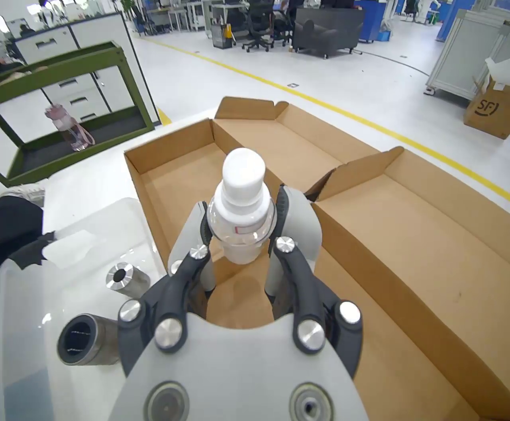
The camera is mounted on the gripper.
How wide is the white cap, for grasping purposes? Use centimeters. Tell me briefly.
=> The breadth of the white cap is about 1.6 centimetres.
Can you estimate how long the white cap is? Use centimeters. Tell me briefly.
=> Physically, the white cap is about 2.5 centimetres in length.
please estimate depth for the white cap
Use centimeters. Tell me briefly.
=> The distance between the lens and the white cap is 7.8 centimetres.
